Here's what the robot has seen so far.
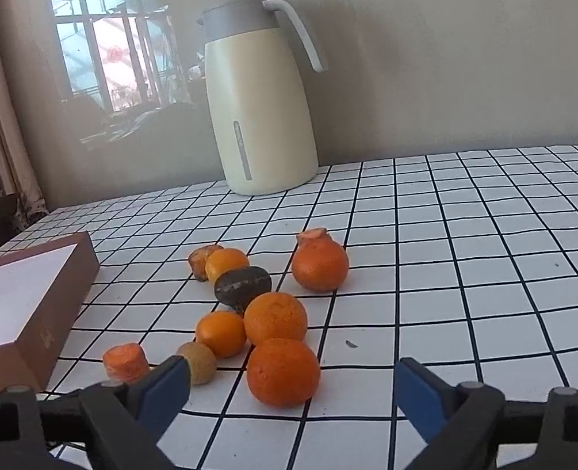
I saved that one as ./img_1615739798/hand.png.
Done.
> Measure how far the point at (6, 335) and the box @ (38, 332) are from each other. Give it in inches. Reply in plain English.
About 4.4 inches apart.
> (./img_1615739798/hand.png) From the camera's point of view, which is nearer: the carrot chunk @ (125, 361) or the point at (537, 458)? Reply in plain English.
The point at (537, 458), it seems.
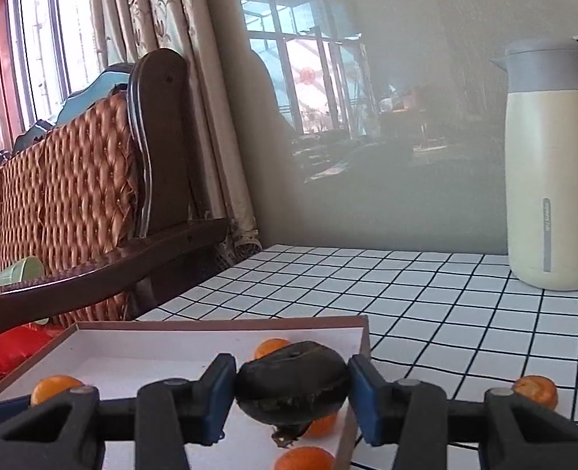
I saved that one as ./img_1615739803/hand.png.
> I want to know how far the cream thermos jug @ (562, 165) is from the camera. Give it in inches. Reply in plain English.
Estimated at 14.4 inches.
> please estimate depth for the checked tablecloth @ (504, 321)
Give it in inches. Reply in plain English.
Looks like 14.8 inches.
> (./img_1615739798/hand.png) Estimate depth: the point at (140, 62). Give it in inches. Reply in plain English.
26.3 inches or so.
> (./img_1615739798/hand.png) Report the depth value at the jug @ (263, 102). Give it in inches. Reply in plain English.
It's roughly 20.5 inches from the lens.
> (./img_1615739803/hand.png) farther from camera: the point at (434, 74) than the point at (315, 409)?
Yes
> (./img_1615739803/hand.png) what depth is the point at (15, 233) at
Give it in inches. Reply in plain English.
Maybe 46.4 inches.
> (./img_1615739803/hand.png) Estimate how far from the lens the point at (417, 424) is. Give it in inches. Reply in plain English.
The depth is 2.9 inches.
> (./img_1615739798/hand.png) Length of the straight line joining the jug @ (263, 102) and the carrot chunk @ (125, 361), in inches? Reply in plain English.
14.8 inches or so.
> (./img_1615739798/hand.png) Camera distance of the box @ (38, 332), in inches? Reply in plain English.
11.0 inches or so.
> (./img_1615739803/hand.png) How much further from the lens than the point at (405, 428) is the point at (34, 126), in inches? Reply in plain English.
The point at (34, 126) sits 43.0 inches further back.
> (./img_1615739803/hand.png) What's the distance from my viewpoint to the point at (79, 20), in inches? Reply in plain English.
I'd say 51.2 inches.
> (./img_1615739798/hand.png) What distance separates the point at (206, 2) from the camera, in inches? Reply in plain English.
23.8 inches.
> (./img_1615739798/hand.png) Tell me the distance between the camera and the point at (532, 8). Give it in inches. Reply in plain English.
19.4 inches or so.
